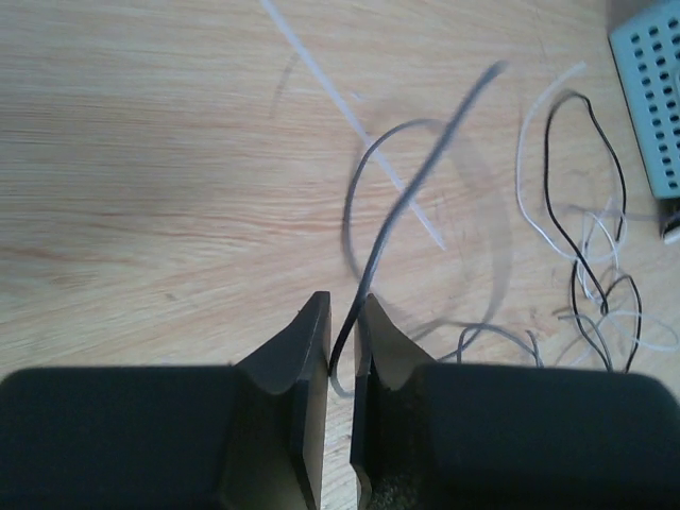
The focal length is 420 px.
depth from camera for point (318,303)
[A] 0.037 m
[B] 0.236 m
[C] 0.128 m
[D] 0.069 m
C
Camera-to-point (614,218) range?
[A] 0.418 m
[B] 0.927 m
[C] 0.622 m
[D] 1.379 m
A
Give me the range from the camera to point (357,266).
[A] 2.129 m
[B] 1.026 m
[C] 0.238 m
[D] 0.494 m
C
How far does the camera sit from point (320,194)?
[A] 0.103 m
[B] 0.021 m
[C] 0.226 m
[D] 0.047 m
C
